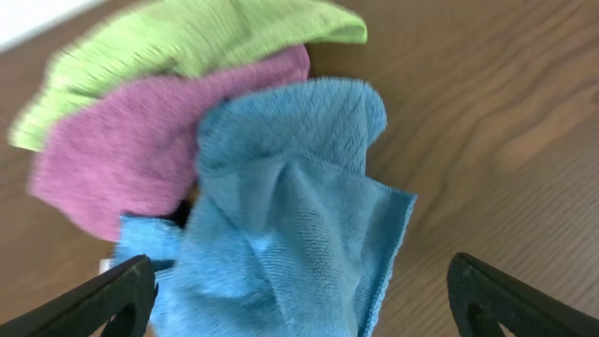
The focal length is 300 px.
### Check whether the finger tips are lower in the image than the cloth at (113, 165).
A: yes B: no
A

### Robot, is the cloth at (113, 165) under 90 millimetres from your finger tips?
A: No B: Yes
A

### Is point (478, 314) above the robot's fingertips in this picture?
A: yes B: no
B

